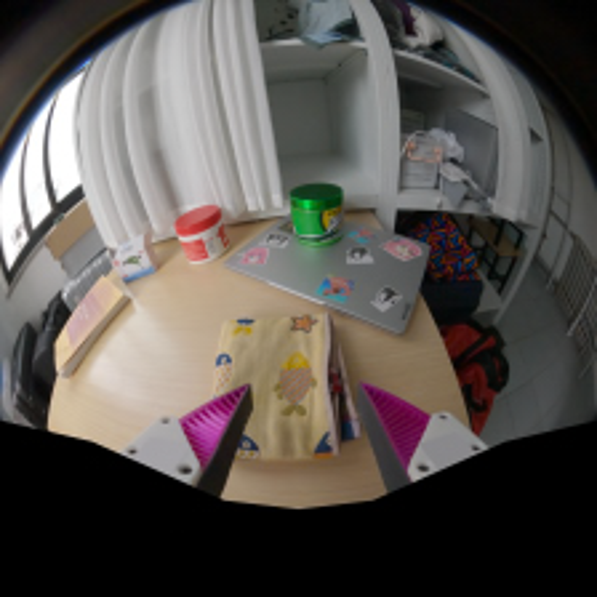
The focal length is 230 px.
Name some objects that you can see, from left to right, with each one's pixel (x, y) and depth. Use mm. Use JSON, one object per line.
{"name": "small white box", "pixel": [134, 259], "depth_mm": 407}
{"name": "red and white container", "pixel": [201, 233], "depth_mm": 386}
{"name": "yellow folded cloth", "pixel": [294, 369], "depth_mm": 238}
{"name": "green jar", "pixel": [315, 209], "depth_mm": 345}
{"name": "silver laptop", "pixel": [371, 275], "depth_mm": 328}
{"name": "colorful patterned bag", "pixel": [451, 259], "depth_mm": 631}
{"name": "red bag", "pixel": [478, 361], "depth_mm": 761}

